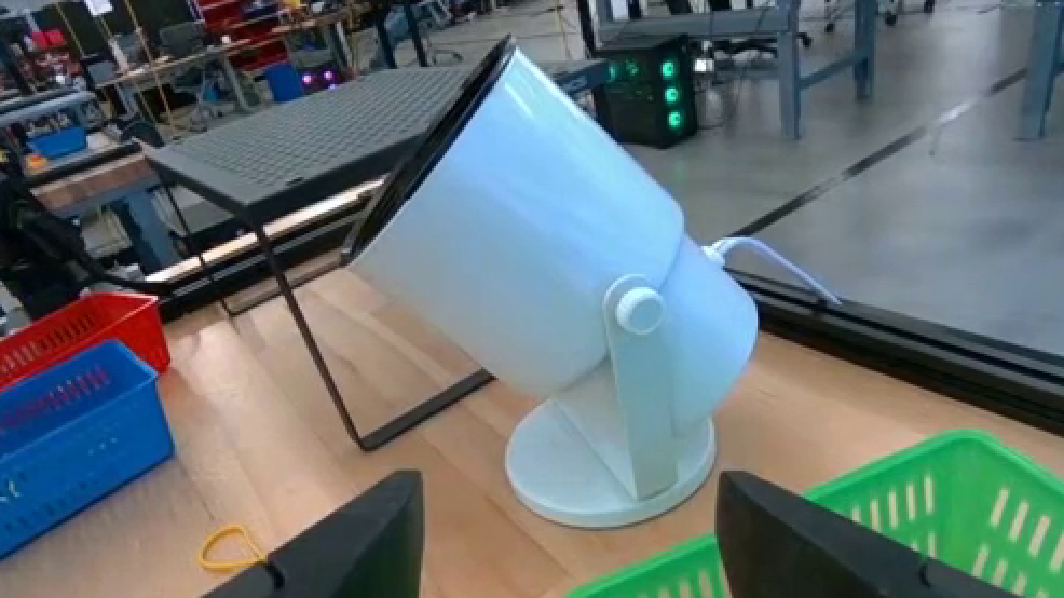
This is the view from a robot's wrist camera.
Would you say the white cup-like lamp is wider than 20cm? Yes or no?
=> No.
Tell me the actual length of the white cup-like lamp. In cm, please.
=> Approximately 19.5cm.
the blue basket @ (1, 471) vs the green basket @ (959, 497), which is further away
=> The blue basket.
